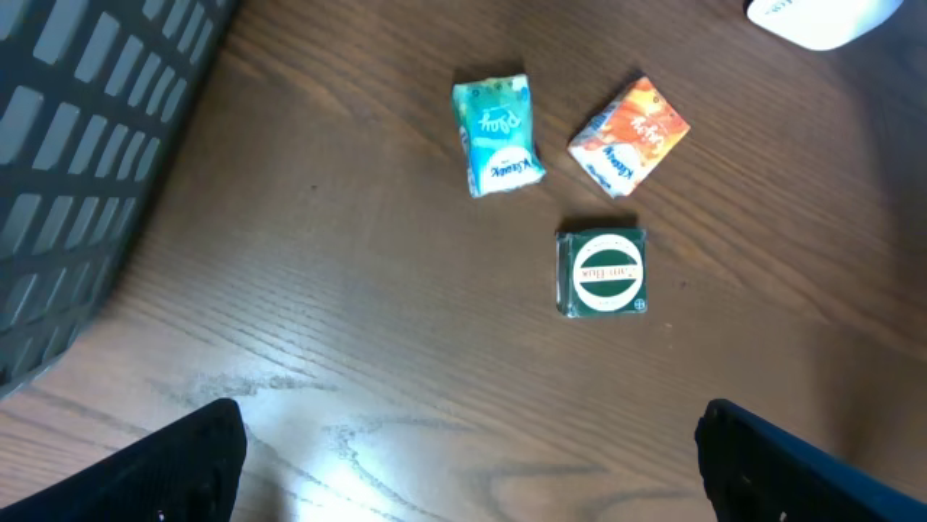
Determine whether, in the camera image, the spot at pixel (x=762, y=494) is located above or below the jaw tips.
below

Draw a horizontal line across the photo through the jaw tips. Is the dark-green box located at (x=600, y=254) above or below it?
above

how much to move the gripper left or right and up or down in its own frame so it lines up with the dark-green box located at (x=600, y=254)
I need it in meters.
right: 0.096 m; down: 0.073 m

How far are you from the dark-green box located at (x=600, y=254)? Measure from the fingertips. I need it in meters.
0.267 m

